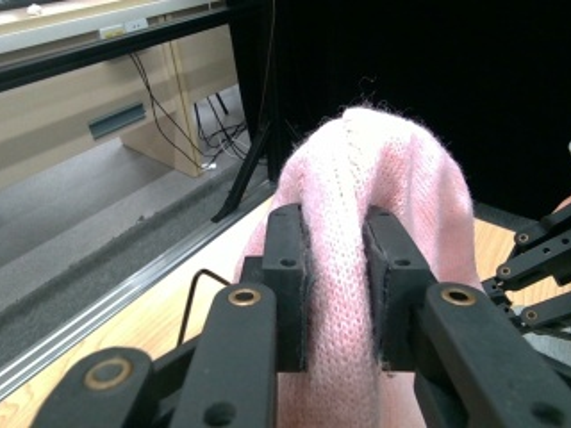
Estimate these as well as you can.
What's the depth to the surface at (252, 204)?
Options: 0.96 m | 1.55 m
1.55 m
Estimate the distance from the camera to the surface at (134, 238).
Options: 0.74 m | 1.42 m
1.42 m
Let me know whether the surface at (261, 123) is farther from the camera than 0.7 m.
Options: No | Yes
Yes
what depth is the surface at (448, 339) at
Options: 0.09 m | 0.06 m
0.06 m
I want to know how far the surface at (338, 98) is from the camera.
Options: 1.38 m | 3.02 m
1.38 m
Taking depth into account, what's the distance between the surface at (338, 98) and the surface at (498, 323)?
Options: 0.49 m | 1.39 m | 0.83 m
1.39 m
How far into the scene is the surface at (61, 131), counting from the camera?
Options: 0.71 m | 1.22 m
1.22 m
Range to the surface at (498, 323)?
Options: 0.04 m | 0.06 m
0.06 m
